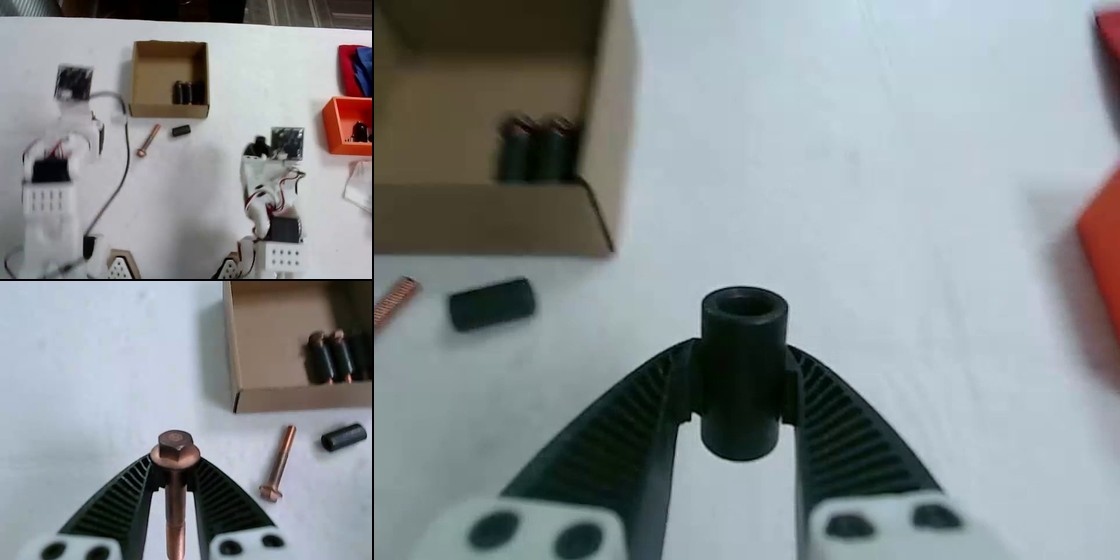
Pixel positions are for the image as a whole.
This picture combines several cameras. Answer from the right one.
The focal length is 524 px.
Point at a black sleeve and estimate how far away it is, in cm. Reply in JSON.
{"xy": [742, 349], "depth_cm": 12.1}
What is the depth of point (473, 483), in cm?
20.3
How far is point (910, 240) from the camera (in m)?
0.27
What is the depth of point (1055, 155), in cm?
29.6
